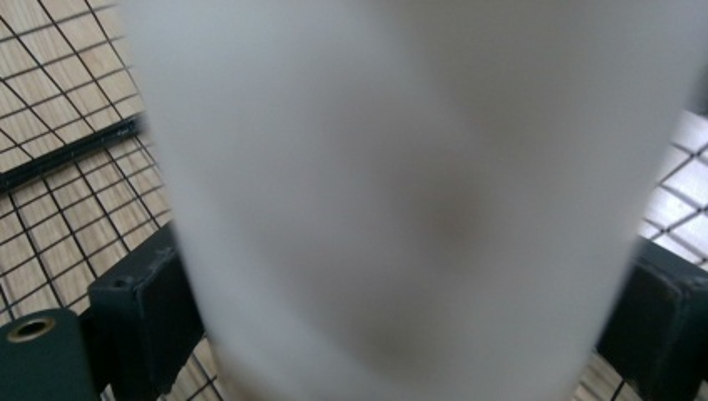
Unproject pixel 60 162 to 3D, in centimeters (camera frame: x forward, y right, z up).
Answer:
(16.0, -13.0, 1.7)

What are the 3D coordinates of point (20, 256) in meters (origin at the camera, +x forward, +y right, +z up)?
(0.138, -0.127, -0.022)

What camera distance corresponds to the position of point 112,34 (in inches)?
8.30

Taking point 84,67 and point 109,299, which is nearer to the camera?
point 109,299

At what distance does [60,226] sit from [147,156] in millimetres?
44

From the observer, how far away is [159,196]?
0.154 meters

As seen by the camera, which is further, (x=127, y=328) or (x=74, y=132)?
(x=74, y=132)

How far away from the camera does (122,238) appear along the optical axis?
143mm

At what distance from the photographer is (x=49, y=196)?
0.151 metres

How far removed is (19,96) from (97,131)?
52 mm

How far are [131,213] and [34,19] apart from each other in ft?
0.534

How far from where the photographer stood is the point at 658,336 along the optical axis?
0.062 meters

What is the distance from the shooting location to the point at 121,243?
0.466ft

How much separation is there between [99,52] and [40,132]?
60 millimetres

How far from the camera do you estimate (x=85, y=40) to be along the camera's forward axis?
20.7cm

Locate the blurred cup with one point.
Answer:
(401, 167)

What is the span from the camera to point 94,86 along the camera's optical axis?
187 millimetres

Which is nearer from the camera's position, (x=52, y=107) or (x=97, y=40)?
(x=52, y=107)
